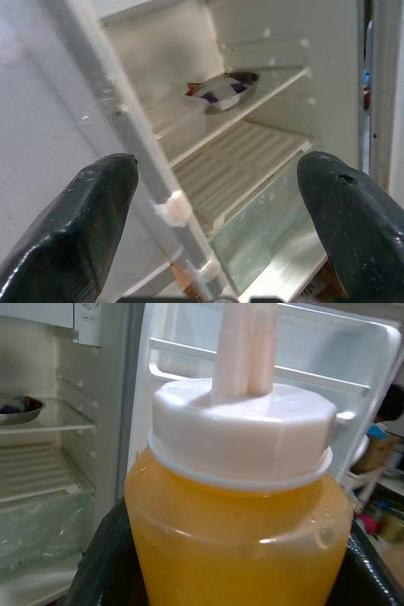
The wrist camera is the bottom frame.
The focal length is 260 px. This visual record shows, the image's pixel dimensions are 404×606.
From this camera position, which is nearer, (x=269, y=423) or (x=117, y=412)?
(x=269, y=423)

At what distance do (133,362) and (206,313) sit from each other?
158mm

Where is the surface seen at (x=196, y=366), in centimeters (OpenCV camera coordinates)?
(-0.8, -13.3, 39.9)

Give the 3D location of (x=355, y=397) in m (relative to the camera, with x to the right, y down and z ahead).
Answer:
(0.223, -0.079, 0.371)

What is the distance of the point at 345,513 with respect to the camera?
64 mm

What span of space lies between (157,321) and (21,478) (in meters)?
0.51

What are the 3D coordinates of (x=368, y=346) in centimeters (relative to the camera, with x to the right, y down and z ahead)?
(25.1, -16.0, 38.6)

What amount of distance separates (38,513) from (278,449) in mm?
693

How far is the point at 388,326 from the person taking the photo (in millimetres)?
371

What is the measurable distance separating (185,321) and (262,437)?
0.42m

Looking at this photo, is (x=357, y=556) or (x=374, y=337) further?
(x=374, y=337)

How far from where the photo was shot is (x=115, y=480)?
59.4 centimetres

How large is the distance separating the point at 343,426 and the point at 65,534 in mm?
700

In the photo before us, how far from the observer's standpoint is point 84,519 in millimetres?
702

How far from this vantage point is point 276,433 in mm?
64

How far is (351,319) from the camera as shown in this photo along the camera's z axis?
1.247 feet

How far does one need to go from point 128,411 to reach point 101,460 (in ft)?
0.59

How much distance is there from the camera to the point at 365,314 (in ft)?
1.23

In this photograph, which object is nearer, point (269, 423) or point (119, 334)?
point (269, 423)

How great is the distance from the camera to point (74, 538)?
708 mm

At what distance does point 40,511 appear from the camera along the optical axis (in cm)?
60.8

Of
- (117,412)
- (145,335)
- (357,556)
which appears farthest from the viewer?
(117,412)

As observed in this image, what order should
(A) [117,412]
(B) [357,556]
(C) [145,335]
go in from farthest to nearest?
1. (A) [117,412]
2. (C) [145,335]
3. (B) [357,556]
